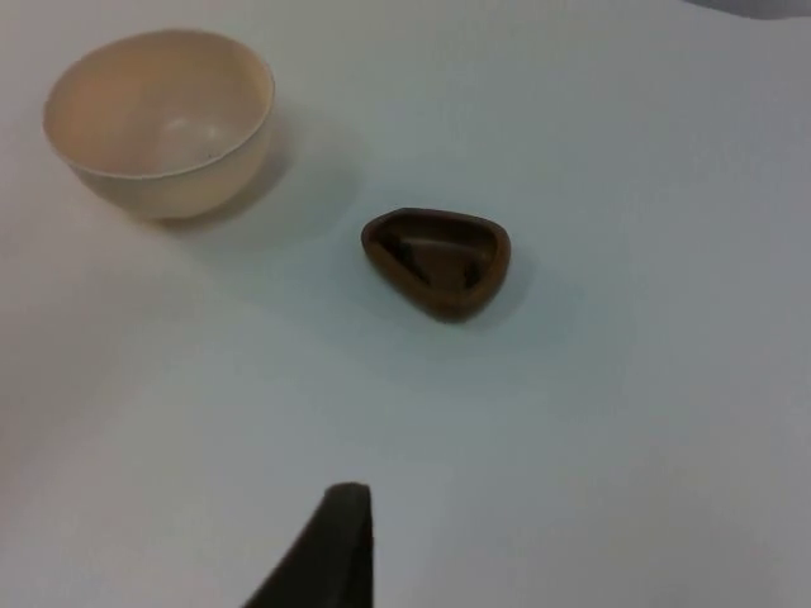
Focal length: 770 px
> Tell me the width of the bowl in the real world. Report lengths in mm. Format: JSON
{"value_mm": 138}
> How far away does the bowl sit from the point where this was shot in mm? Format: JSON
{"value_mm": 554}
